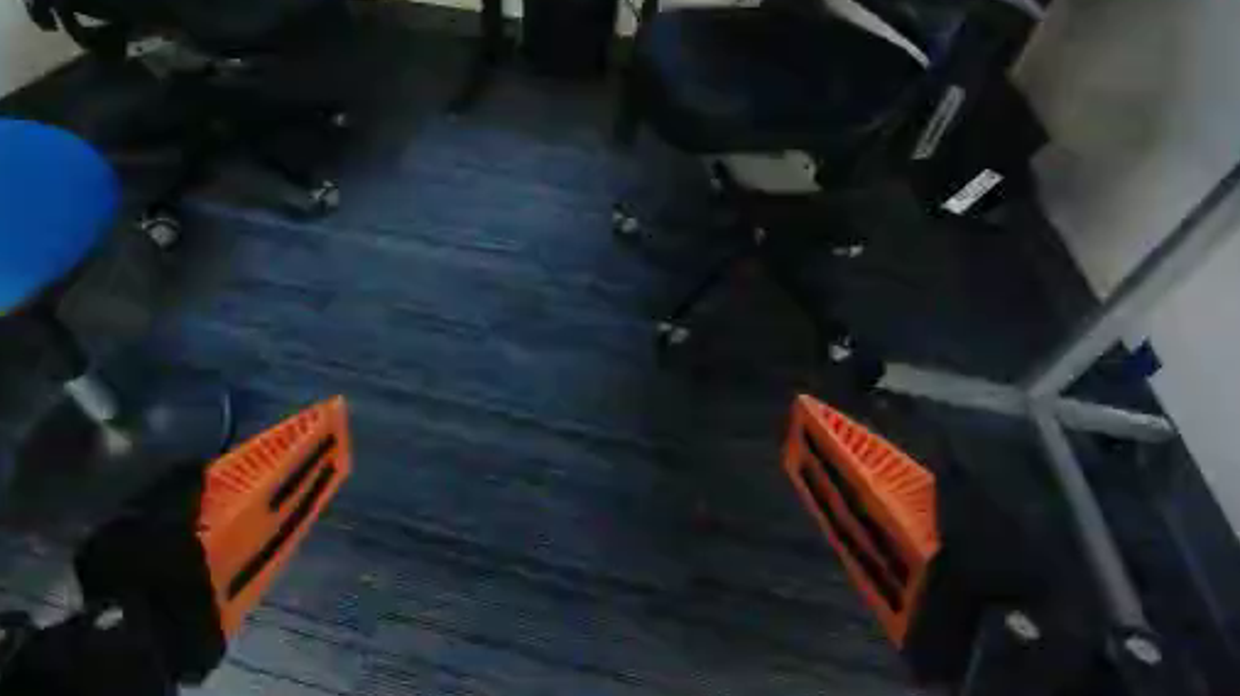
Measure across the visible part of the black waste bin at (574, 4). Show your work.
True size ≈ 31.4 cm
Edge pixels: (525, 4), (618, 4)
Apparent size = 618 - 525 = 93 px
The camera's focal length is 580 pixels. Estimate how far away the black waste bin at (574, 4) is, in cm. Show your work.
Distance from the camera = focal length · true size / apparent size = 580 · 31.4 / 93 = 195.8 cm
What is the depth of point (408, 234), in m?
1.452
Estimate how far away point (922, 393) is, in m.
1.146
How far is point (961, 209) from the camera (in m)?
1.630
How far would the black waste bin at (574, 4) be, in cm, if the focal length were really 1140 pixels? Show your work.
Distance from the camera = focal length · true size / apparent size = 1140 · 31.4 / 93 = 384.9 cm
